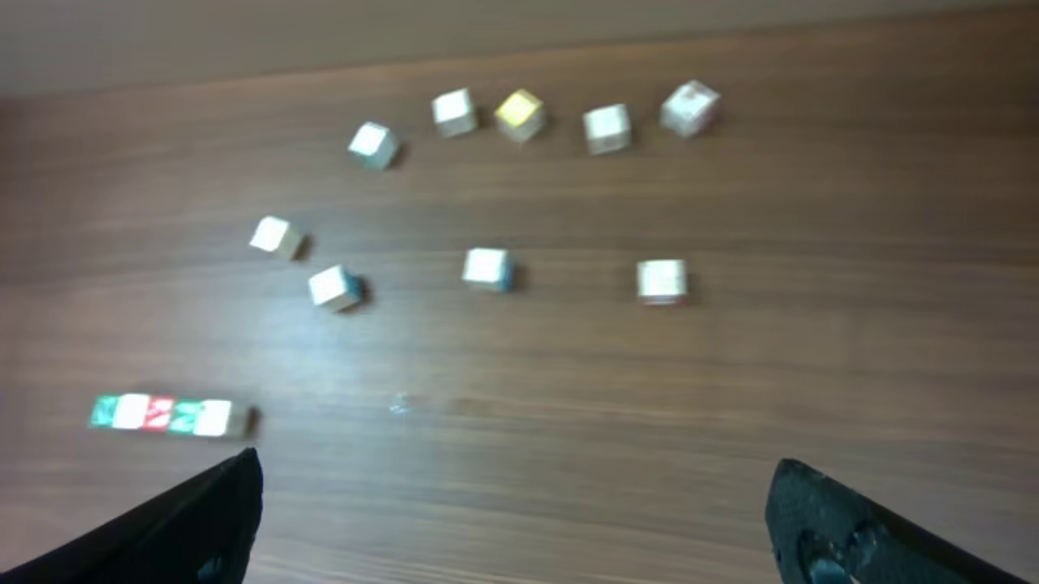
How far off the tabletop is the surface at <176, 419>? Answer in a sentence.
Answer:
Its height is 31 mm.
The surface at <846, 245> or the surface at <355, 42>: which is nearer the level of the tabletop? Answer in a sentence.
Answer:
It's the surface at <846, 245>.
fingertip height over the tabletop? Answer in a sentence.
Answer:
The tips are 355 mm up.
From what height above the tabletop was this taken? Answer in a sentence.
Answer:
The camera is at 454 mm.
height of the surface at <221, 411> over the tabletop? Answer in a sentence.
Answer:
It's 30 mm up.
